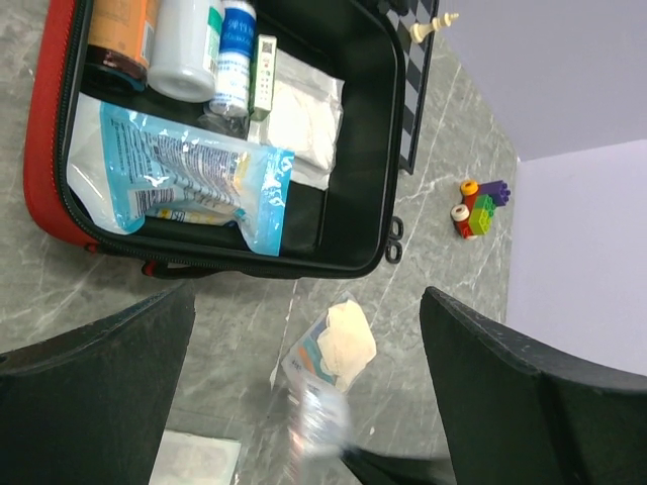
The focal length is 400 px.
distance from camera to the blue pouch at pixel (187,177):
27.0 centimetres
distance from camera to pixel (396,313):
52.3 centimetres
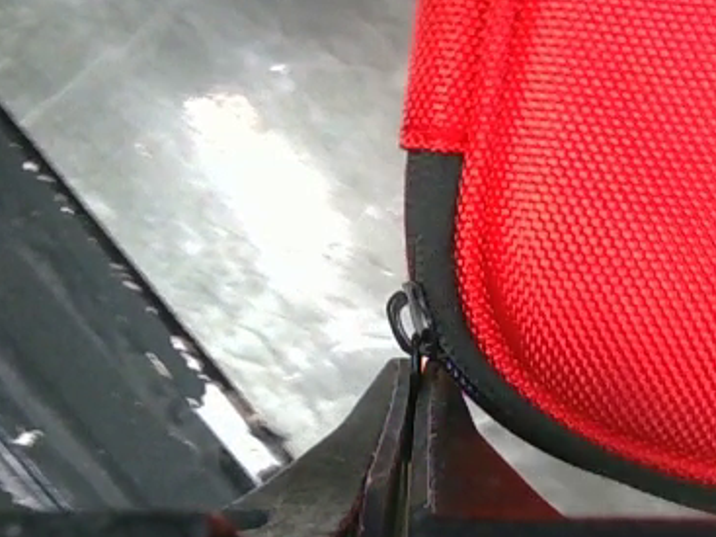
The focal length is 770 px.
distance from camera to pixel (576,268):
11.6 centimetres
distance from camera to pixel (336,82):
21.0 centimetres
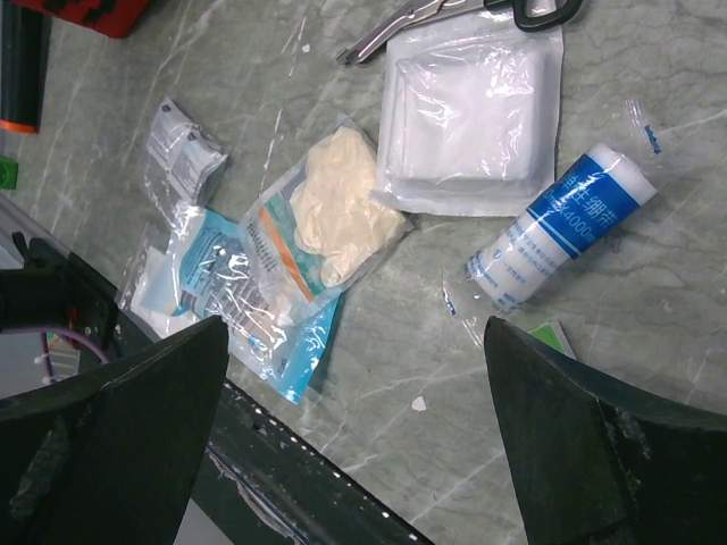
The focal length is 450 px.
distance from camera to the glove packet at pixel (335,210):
28.1 centimetres
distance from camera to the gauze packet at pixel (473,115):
21.8 centimetres
